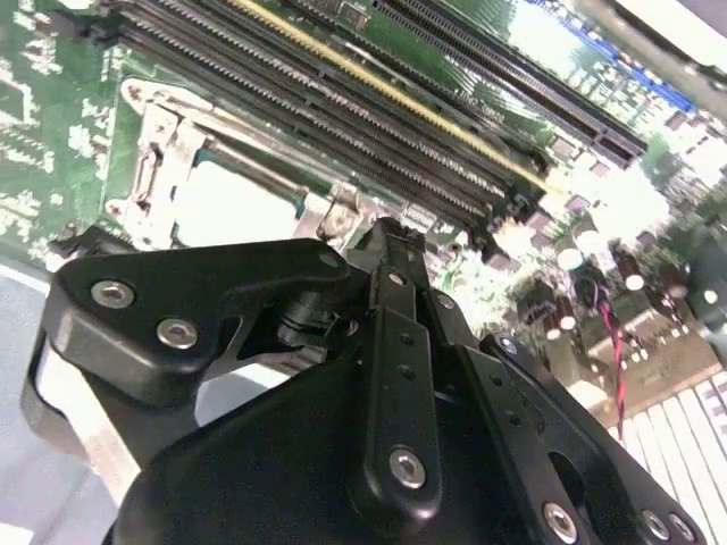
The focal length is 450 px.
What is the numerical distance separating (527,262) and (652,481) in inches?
3.89

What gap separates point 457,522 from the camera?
65mm

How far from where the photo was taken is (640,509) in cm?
7.7

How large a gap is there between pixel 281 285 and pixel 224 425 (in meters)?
0.04

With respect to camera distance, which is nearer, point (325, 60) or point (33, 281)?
point (325, 60)

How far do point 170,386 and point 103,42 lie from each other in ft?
0.38

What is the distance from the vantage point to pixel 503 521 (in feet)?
0.22

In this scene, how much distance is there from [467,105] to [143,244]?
0.459ft

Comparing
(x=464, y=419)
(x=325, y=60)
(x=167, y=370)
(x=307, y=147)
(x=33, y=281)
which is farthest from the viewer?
(x=33, y=281)

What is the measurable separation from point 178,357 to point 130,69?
0.409 feet

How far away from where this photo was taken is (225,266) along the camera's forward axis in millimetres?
89

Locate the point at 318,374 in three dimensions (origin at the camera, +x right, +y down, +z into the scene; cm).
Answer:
(-0.8, 1.9, 8.1)

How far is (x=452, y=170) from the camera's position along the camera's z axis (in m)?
0.15

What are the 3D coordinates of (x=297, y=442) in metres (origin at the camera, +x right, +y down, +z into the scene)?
(-0.009, 0.025, 0.066)

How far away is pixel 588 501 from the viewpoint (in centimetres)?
8.7

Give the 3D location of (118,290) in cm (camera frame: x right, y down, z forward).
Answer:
(-3.8, 0.3, 7.1)

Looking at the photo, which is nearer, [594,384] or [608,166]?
[608,166]

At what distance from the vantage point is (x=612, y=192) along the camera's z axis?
15.0 centimetres

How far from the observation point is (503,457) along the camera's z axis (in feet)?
0.24

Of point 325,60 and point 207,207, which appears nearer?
point 325,60

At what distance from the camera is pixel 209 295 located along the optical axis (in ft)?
0.26

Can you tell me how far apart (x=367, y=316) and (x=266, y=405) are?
0.04 meters

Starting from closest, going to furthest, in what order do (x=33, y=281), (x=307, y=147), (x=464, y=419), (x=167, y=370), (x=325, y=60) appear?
(x=167, y=370) < (x=464, y=419) < (x=325, y=60) < (x=307, y=147) < (x=33, y=281)
